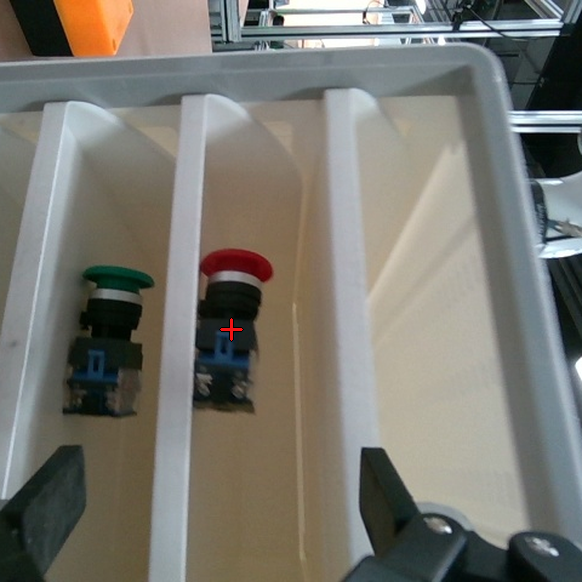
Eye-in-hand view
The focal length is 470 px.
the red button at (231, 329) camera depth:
227 millimetres
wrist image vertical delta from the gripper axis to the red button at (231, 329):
41 millimetres up
